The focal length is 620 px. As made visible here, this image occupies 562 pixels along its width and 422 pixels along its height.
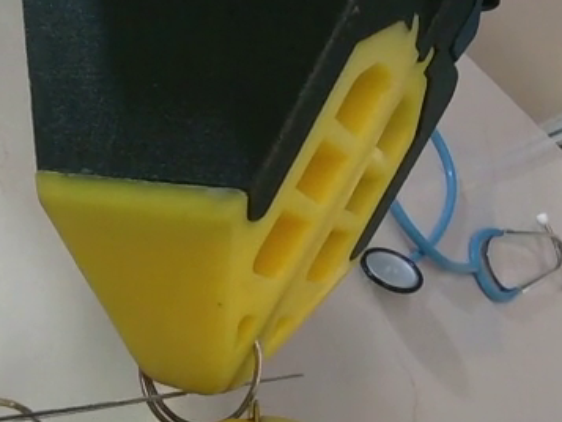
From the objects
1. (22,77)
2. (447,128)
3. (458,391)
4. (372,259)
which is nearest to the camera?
(22,77)

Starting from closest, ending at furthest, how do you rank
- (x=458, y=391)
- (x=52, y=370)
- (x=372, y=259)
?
(x=52, y=370), (x=372, y=259), (x=458, y=391)

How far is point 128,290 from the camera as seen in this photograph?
0.291ft

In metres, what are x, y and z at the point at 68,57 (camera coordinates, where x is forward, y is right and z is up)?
(0.089, -0.031, 0.022)

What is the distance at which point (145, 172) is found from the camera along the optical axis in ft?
0.261

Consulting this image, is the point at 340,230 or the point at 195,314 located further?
the point at 340,230

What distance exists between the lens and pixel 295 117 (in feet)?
0.239

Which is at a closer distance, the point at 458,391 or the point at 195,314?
the point at 195,314

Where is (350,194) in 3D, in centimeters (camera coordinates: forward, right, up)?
(10.1, 1.1, 0.3)

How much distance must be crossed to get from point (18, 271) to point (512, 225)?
494mm

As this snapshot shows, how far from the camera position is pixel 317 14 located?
0.239ft

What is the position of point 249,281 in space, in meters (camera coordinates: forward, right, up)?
(0.085, -0.004, -0.010)

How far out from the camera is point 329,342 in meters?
0.385

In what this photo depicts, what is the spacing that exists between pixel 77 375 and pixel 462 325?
327 millimetres

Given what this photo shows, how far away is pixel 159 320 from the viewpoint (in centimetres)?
8.9

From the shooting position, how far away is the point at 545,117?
0.828 meters

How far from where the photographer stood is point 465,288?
0.517m

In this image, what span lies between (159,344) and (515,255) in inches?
22.11

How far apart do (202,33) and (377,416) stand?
354 millimetres

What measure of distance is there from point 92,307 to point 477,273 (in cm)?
35.7

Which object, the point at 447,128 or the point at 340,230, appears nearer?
the point at 340,230

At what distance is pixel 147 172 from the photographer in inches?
3.13

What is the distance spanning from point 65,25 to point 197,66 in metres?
0.026
